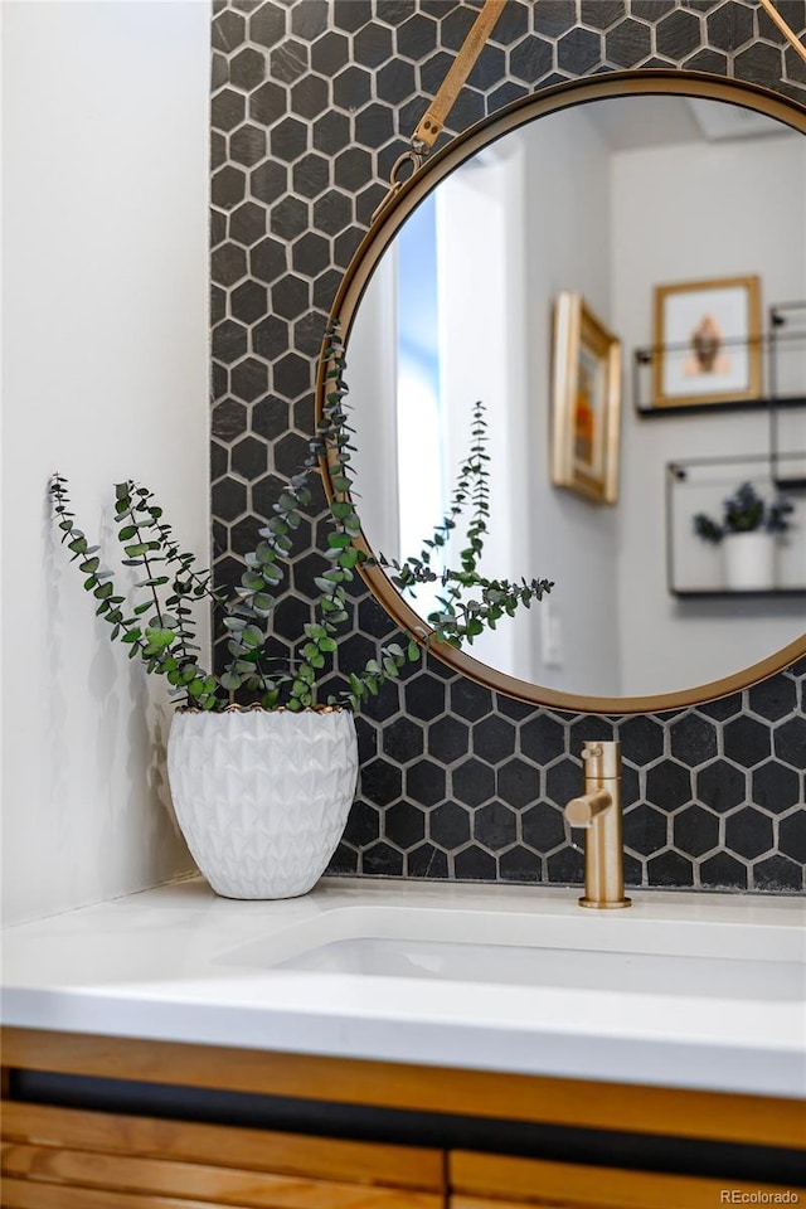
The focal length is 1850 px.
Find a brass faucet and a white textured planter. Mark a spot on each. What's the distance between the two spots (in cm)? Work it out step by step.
Brass faucet: at (601, 825), depth ≈ 166.8 cm
White textured planter: at (263, 795), depth ≈ 167.4 cm
Difference across the image ≈ 30.6 cm
Depth difference = 167.4 − 166.8 = 0.6 cm
Straight-line distance = √(difference across the image² + depth difference²) = √(30.6² + 0.6²) = 30.6 cm
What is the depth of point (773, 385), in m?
1.713
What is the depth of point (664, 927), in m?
1.595
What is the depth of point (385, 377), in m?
1.849
